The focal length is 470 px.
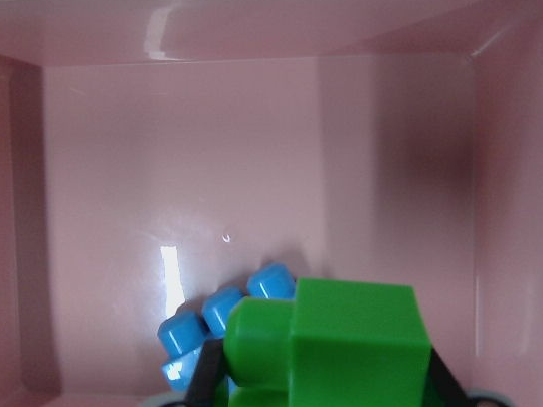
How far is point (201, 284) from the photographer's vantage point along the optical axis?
0.307 meters

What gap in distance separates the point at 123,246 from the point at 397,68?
0.209 meters

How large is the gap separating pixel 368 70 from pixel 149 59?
138 millimetres

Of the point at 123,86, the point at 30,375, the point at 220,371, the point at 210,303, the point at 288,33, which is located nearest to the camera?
the point at 220,371

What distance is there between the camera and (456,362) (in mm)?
292

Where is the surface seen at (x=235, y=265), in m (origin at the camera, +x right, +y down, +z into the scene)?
(-0.023, 0.040, 0.303)

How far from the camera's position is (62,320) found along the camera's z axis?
321mm

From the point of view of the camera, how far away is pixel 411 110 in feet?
0.930

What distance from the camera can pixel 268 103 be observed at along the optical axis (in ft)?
0.962

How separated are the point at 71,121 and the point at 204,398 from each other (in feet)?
0.804

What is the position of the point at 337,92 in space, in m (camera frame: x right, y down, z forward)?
(0.041, -0.069, 0.288)

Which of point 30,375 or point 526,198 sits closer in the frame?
point 526,198

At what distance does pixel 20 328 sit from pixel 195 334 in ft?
0.433

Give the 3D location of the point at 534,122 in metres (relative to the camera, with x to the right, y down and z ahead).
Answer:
(0.121, -0.037, 0.211)

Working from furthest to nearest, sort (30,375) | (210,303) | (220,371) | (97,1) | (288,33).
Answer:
(30,375) → (210,303) → (288,33) → (97,1) → (220,371)

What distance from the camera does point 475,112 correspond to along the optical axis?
28.0cm

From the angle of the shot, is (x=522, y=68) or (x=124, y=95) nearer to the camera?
(x=522, y=68)

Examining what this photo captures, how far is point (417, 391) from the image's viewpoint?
126 millimetres

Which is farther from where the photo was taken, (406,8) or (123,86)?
(123,86)

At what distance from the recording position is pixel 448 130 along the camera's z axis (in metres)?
0.282

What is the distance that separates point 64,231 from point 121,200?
4.5 cm

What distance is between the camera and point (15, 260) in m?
0.321

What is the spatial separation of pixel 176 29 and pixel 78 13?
0.047m
